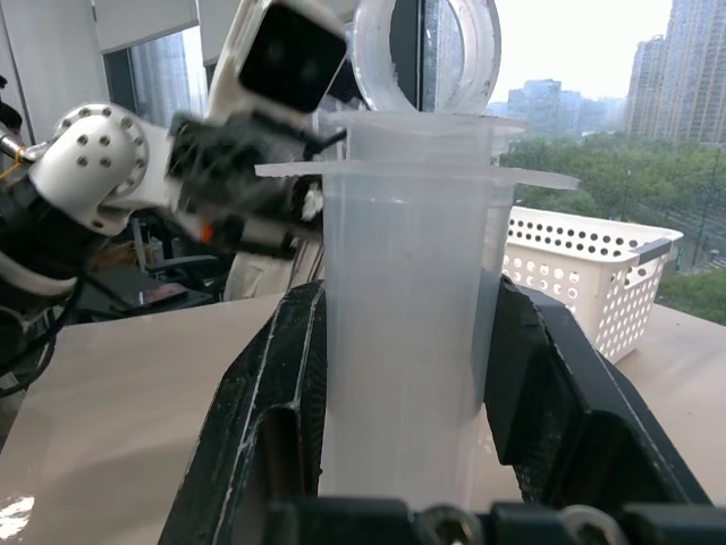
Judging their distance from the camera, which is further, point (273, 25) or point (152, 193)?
point (152, 193)

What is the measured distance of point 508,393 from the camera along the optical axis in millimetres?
74

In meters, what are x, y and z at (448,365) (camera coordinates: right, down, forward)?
(0.017, 0.017, 0.083)

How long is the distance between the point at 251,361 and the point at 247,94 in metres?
0.161

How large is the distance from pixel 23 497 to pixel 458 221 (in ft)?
1.239

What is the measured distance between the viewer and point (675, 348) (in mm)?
463

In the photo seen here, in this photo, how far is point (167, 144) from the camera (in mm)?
255

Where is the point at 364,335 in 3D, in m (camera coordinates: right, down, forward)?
(0.001, 0.012, 0.083)

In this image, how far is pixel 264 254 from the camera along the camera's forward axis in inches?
7.65

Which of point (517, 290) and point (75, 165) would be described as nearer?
point (517, 290)

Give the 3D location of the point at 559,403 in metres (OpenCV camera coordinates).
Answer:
(0.029, 0.019, 0.062)

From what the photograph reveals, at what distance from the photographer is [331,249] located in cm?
8.3

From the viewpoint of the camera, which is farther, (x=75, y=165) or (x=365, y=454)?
(x=75, y=165)

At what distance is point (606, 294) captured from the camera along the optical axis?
379 mm

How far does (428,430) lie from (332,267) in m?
0.038

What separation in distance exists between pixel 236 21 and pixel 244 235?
0.092 metres

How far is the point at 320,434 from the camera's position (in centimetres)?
7.4

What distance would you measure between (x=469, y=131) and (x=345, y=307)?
0.038 m

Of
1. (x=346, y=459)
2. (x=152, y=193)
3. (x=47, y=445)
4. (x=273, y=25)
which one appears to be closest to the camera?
(x=346, y=459)

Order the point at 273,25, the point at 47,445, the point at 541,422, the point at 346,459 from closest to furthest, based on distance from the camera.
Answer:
the point at 541,422 → the point at 346,459 → the point at 273,25 → the point at 47,445

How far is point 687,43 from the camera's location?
0.785m

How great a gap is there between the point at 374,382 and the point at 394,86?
0.184 ft

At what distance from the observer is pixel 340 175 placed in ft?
0.256
